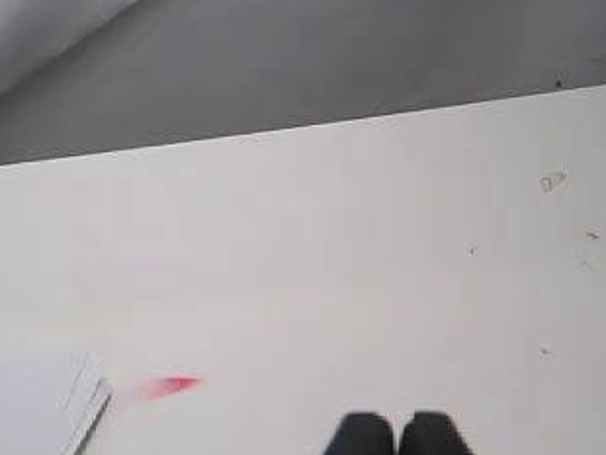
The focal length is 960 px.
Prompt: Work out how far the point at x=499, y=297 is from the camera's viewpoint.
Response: 46.7 cm

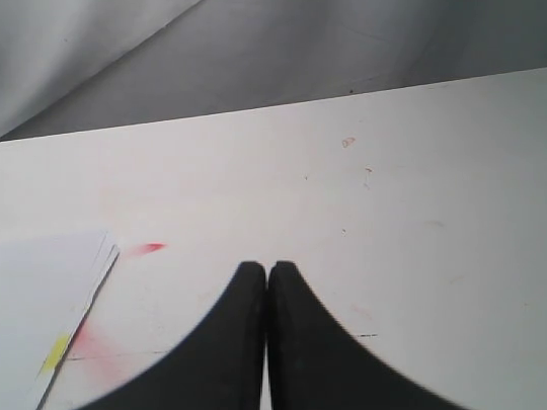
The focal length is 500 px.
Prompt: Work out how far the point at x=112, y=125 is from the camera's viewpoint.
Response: 101.3 cm

